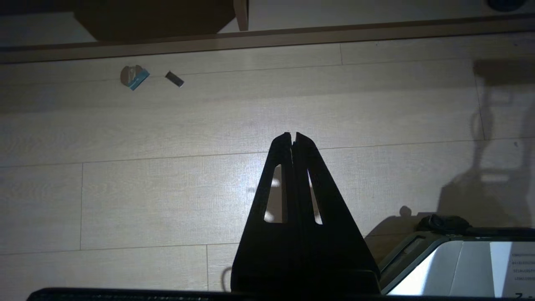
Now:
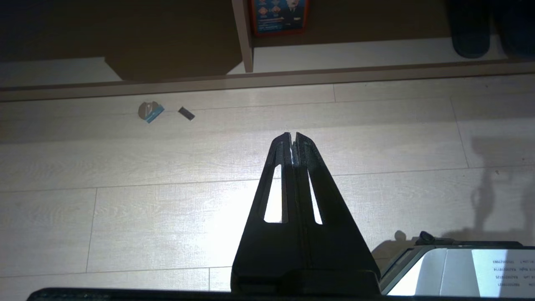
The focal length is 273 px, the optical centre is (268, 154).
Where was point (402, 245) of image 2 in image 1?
[407, 221]
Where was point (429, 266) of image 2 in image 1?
[441, 260]
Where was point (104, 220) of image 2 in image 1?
[93, 197]
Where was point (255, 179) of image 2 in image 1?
[252, 153]
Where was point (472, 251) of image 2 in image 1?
[490, 244]
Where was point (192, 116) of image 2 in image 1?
[181, 82]
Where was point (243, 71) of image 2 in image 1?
[237, 29]
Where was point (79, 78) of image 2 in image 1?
[46, 38]
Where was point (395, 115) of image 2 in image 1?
[408, 79]
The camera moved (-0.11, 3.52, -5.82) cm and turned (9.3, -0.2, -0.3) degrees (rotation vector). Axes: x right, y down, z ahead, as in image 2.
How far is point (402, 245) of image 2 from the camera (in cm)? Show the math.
In image 1: (407, 221)
Lens distortion: small
With the camera's turn undone = (407, 221) rotated by (-9.3, 0.2, 0.3) degrees = (416, 271)
Shift in y = 271 - 245 = 26 px
Pixels from centre = 271 - 154 = 117 px
Depth = (focal length × move down - pixels from centre × move ahead) / shift = (273 × 3.52 - 117 × (-5.82)) / 26 = (960.96 - (-680.94)) / 26 = 1641.9 / 26 = 63.2 cm
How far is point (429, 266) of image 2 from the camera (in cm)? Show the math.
In image 1: (441, 260)
Lens distortion: small
With the camera's turn undone = (441, 260) rotated by (-9.3, 0.2, 0.3) degrees = (456, 316)
Shift in y = 316 - 266 = 50 px
Pixels from centre = 316 - 154 = 162 px
Depth = (focal length × move down - pixels from centre × move ahead) / shift = (273 × 3.52 - 162 × (-5.82)) / 50 = (960.96 - (-942.84)) / 50 = 1903.8 / 50 = 38.1 cm
